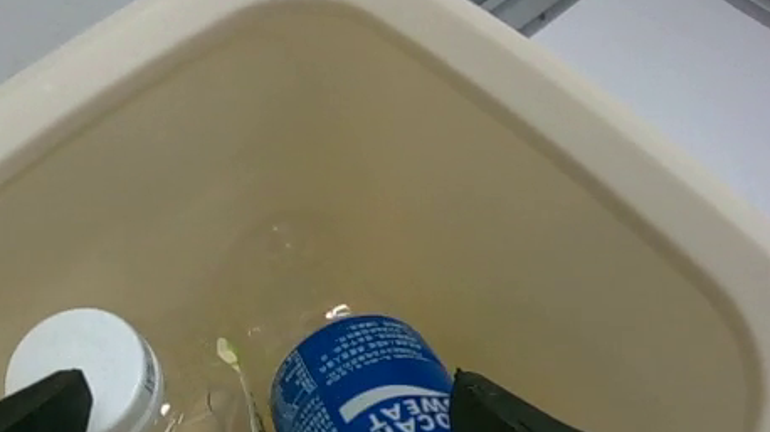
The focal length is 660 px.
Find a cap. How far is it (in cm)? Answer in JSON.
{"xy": [93, 342], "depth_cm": 18.0}
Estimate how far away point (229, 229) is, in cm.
26.1
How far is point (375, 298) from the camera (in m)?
0.272
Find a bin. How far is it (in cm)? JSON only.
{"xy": [572, 263], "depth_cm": 18.0}
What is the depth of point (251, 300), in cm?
30.1
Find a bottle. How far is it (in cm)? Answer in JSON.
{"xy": [358, 384], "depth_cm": 20.8}
